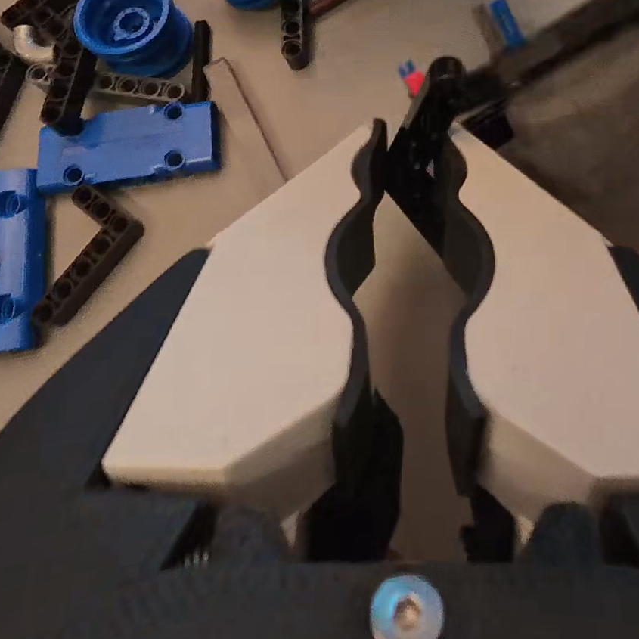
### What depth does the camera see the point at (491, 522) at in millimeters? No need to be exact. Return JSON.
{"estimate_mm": 166}

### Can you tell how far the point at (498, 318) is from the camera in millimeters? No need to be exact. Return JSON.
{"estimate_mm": 81}

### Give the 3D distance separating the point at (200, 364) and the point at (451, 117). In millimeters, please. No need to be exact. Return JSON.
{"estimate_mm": 68}

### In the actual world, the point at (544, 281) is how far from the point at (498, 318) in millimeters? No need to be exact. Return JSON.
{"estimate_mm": 10}

